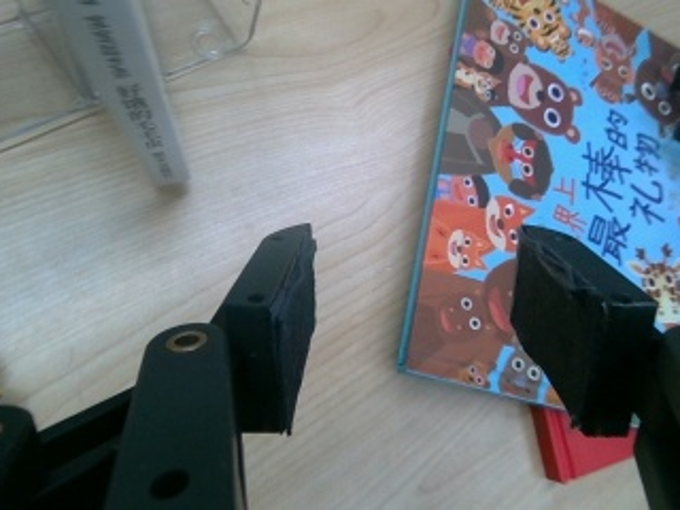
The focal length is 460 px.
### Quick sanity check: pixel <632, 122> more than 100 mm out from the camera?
Yep.

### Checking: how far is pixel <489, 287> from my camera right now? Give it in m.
About 0.217 m.

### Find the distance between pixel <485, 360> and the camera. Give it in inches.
About 8.2 in.

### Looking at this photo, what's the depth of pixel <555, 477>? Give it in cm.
About 22.0 cm.

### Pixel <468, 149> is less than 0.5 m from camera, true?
Yep.

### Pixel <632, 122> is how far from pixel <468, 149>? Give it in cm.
About 13.0 cm.

